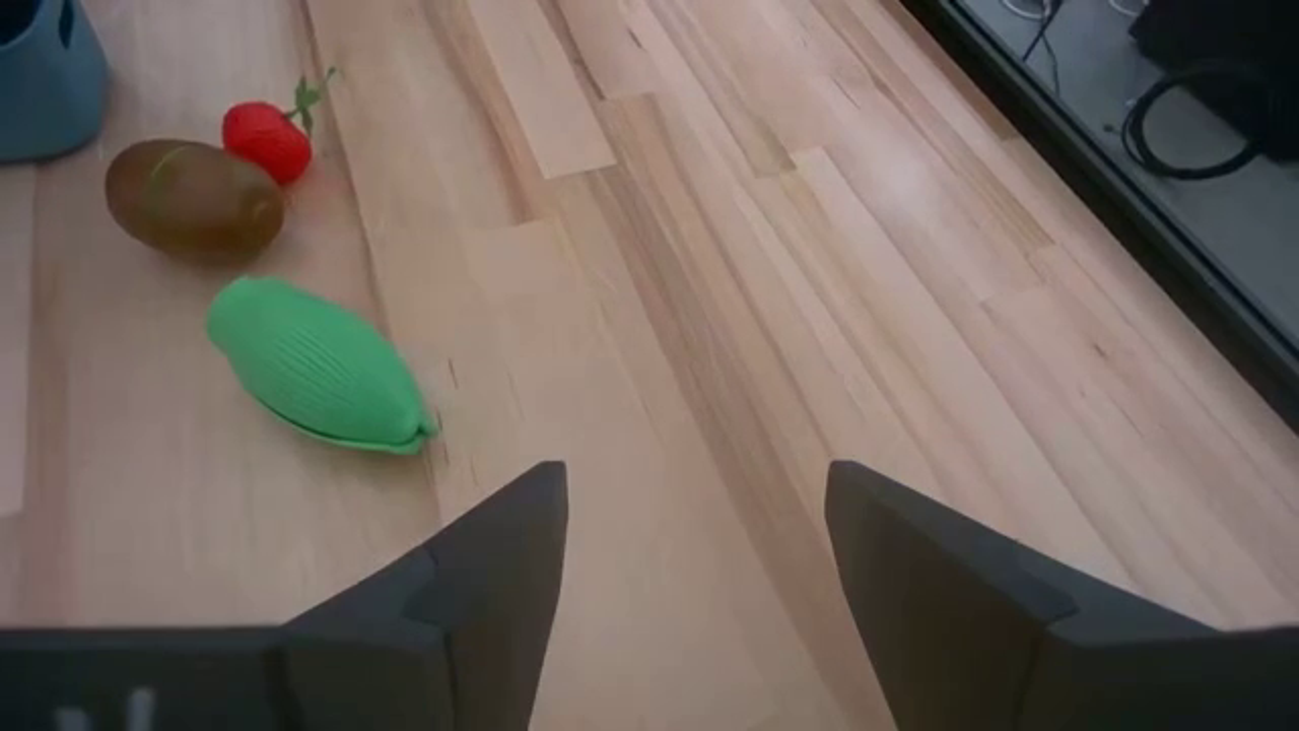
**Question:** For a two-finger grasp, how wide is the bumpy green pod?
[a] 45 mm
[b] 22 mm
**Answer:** a

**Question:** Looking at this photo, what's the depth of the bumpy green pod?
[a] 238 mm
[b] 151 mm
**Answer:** a

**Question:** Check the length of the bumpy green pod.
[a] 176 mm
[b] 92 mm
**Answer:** b

